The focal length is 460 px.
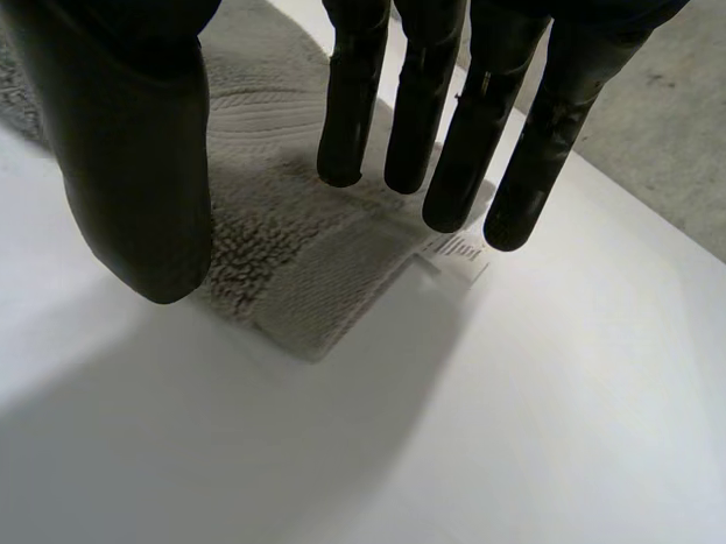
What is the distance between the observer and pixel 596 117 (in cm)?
53.7

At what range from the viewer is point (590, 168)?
1.770 feet

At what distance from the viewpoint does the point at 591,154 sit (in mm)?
555

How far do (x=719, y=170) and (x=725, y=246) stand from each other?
0.089 meters

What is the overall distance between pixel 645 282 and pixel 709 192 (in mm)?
254

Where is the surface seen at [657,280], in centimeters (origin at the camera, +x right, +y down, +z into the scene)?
(24.0, 0.7, 37.5)

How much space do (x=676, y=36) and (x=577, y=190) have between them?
0.664 feet

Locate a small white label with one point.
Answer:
(456, 249)

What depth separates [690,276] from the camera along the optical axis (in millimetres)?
428

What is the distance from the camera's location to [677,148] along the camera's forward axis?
0.514m

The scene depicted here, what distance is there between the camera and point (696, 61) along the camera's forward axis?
1.566 ft

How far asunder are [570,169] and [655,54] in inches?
6.05

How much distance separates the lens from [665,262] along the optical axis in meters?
0.422

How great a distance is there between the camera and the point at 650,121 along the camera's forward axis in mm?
516

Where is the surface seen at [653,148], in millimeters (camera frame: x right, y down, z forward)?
(333, -142, 525)
